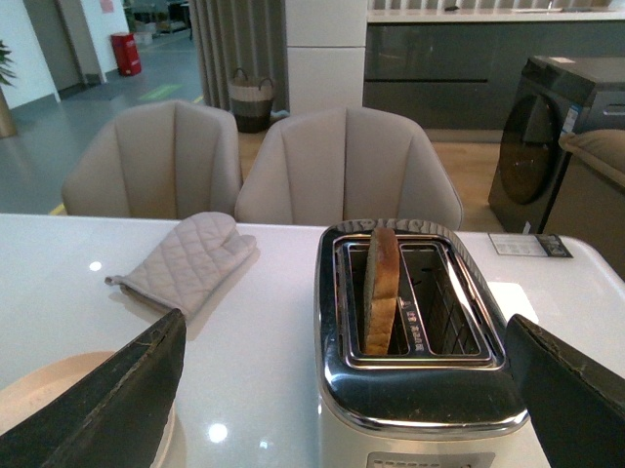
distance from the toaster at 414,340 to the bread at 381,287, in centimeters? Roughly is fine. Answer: 5 cm
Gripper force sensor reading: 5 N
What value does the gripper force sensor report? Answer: 5 N
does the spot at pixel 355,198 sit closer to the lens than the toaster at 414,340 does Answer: no
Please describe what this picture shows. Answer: The picture shows a white table bearing a toaster with a slice of bread in it, a quilted mitt and a round, pale object, with two upholstered chairs behind the table and dark gripper fingers at the edges of the view.
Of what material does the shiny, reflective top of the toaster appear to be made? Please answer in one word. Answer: Metal
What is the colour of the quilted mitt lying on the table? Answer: The quilted mitt is grey.
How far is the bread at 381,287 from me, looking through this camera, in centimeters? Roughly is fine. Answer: 30 cm
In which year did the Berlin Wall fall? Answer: The Berlin Wall fell in 1989.
